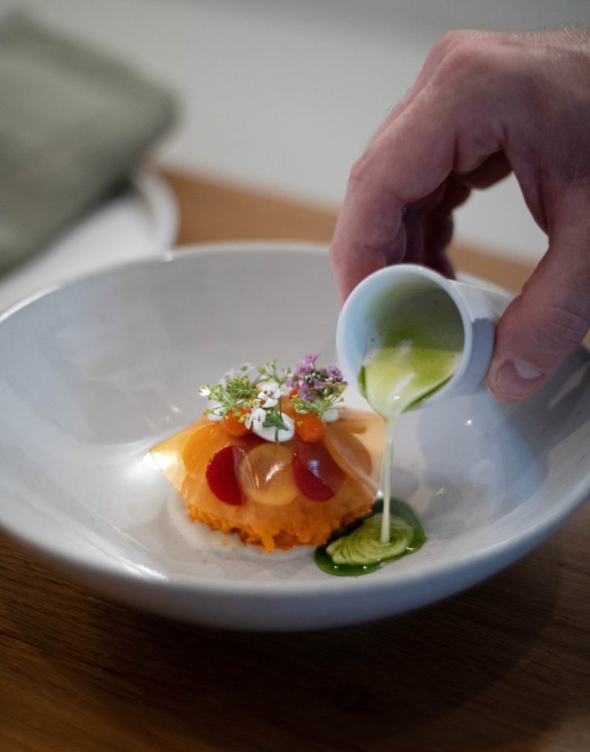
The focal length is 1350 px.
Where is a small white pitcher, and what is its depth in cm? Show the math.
Pixel: (422, 280)
Endpoints: (341, 312), (494, 327)
Span in the image = √((494 - 341)² + (327 - 312)²) = 154 px
Actual span ≈ 5.0 cm
Distance = focal length · actual span / span in the image = 1350 · 5.0 / 154 = 43.8 cm
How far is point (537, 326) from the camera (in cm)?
42.4
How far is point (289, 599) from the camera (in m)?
0.367
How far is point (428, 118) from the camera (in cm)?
44.3
